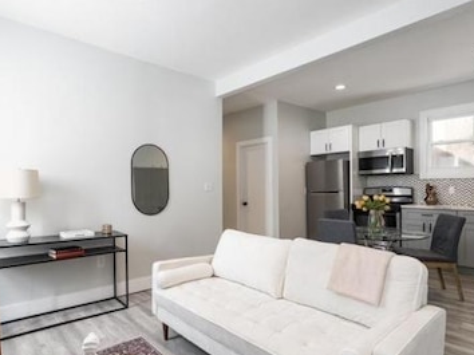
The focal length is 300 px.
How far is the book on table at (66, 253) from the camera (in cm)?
275.0
